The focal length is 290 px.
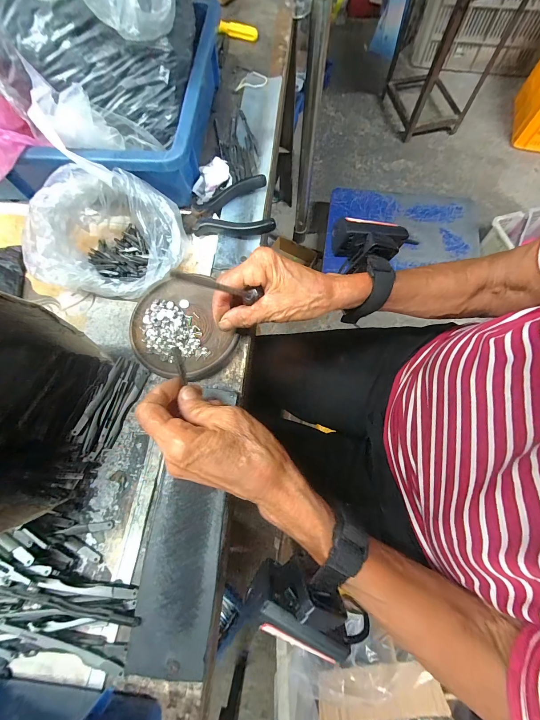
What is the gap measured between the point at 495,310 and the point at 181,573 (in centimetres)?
38.8

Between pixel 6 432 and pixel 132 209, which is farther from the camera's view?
pixel 132 209

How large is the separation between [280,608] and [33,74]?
1.638 ft

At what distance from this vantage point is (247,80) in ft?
1.398

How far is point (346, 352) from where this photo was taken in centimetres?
41.4

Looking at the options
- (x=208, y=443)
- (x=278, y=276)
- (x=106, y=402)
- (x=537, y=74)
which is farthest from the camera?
(x=537, y=74)

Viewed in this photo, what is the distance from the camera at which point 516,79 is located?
132.4cm

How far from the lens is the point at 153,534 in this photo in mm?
239

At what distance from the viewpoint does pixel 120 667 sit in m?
0.218

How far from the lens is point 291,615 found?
0.591 feet

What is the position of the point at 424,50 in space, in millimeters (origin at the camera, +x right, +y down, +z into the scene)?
(732, -1462, 1362)

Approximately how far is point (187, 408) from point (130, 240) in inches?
9.09

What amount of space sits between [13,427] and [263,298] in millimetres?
241

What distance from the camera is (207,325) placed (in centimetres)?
30.8

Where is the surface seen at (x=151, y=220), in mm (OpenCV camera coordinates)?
(-130, -153, 316)

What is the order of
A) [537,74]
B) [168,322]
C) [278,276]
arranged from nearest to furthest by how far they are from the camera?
[278,276] → [168,322] → [537,74]

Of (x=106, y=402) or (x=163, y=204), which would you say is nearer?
(x=106, y=402)

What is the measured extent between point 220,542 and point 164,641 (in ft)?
0.243

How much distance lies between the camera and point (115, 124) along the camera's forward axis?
313 millimetres

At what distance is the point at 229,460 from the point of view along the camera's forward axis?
0.178 metres

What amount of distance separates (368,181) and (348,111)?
466 mm

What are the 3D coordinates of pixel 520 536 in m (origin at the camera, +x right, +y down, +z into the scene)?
(0.160, 0.112, 0.183)

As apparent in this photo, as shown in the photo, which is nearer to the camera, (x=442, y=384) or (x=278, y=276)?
(x=278, y=276)
